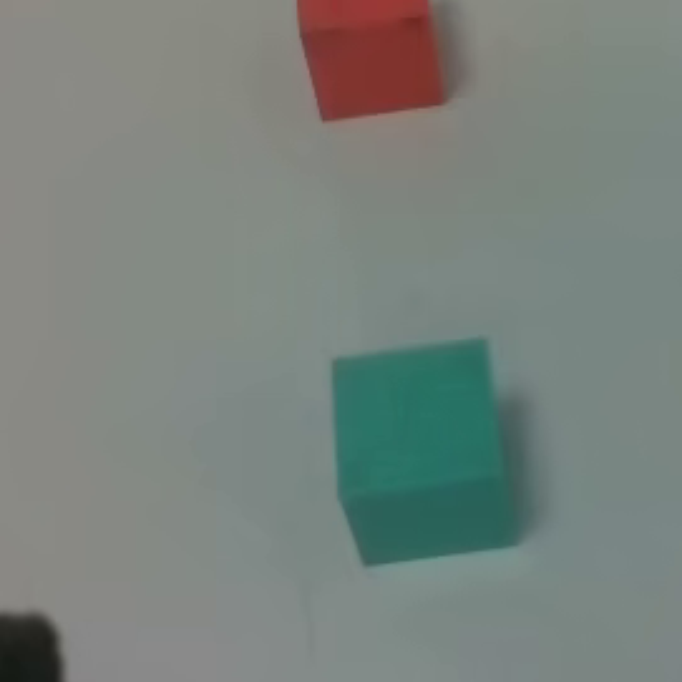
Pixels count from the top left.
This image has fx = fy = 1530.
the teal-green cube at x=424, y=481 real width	3.8 cm.
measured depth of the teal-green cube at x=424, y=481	34.8 cm.
